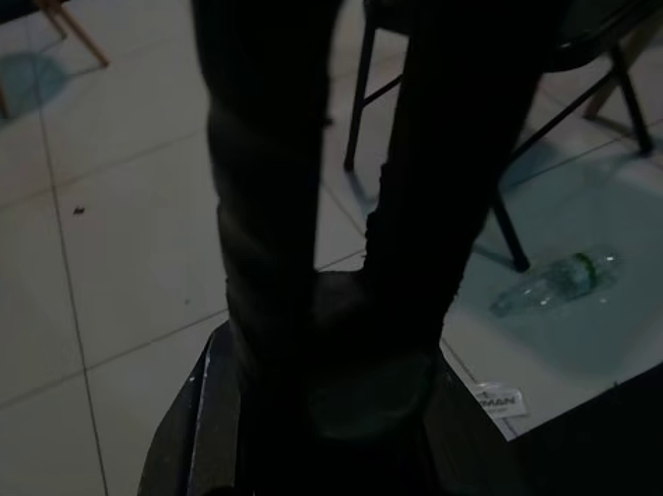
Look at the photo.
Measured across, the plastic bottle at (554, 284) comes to 7.2 centimeters.
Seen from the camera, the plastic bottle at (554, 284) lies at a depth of 88.2 centimeters.
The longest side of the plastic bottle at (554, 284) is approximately 21.7 centimeters.
